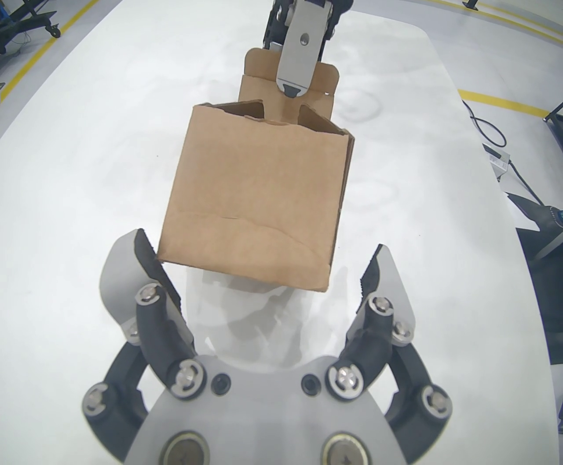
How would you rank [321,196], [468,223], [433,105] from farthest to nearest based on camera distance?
[433,105], [468,223], [321,196]

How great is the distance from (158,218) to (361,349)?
183 mm

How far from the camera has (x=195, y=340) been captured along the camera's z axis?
0.15 m

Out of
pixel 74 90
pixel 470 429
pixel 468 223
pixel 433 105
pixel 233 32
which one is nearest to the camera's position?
pixel 470 429

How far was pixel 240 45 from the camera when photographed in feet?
0.98

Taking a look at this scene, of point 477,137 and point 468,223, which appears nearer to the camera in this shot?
point 468,223

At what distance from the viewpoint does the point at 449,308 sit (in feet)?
0.56

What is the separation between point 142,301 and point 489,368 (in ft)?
0.82

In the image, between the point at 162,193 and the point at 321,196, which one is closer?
the point at 321,196

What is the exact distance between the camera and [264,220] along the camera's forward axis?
0.333 ft

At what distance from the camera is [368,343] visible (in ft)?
0.24

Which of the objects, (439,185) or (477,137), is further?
(477,137)

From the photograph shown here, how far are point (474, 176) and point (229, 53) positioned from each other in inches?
14.12

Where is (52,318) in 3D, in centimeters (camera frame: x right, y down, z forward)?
(-16.6, 6.3, 14.8)

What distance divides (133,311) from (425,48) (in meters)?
0.56

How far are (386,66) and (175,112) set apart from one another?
12.62 inches

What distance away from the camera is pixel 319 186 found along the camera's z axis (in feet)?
0.35

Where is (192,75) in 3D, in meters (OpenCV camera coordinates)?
(-0.100, -0.211, 0.266)

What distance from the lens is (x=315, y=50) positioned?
12.9 centimetres

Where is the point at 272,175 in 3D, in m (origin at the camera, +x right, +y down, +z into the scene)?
(0.002, -0.030, 0.106)

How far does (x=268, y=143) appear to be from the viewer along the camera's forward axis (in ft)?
0.36

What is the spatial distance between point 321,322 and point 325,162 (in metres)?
0.12

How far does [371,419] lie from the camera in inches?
2.07
